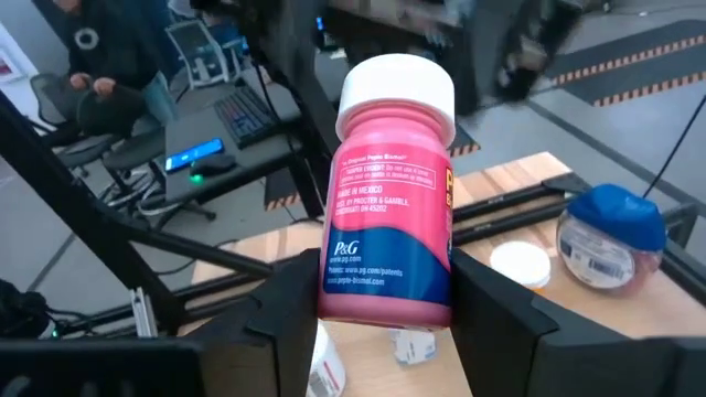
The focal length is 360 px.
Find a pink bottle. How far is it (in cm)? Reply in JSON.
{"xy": [388, 210], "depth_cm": 9.1}
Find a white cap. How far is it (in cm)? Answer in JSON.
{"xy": [519, 261], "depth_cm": 29.1}
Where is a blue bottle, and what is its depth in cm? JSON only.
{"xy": [609, 239], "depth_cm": 28.1}
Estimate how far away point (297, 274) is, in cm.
8.6
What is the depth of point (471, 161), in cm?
227.3
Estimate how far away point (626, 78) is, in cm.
261.9
